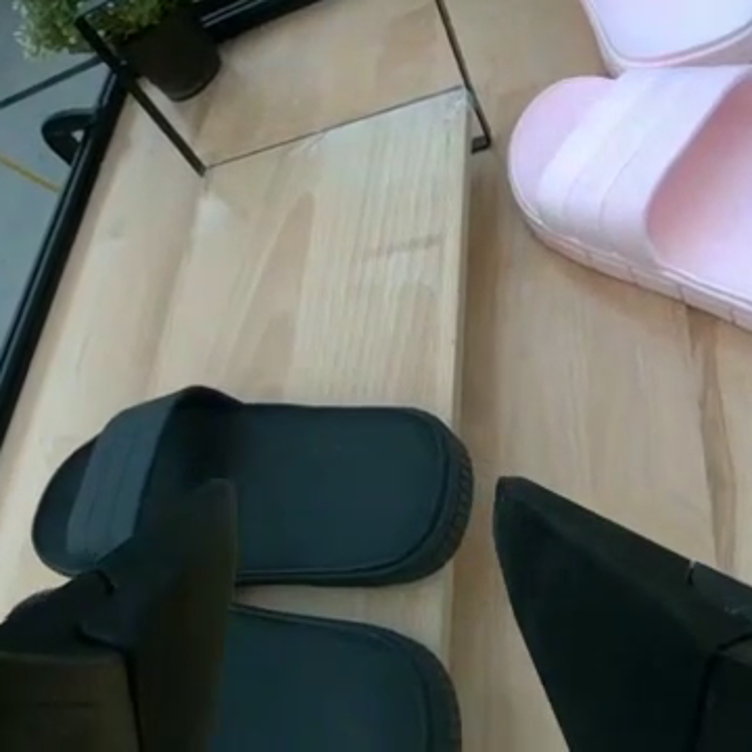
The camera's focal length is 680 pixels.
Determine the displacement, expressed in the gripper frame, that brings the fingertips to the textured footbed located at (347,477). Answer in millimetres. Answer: 10 mm to the right; 82 mm down; 163 mm forward
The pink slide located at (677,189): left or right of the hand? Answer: right
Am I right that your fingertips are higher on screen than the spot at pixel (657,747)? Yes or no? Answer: yes
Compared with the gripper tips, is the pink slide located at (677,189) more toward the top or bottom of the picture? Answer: top
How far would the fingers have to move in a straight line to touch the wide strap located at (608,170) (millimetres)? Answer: 277 mm
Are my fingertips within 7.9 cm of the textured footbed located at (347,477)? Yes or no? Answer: no
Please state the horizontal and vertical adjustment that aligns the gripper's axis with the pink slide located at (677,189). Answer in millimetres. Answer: 160 mm to the right; 34 mm up
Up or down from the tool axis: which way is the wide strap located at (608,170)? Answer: up
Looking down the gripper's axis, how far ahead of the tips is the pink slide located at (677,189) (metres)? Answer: 0.219 m
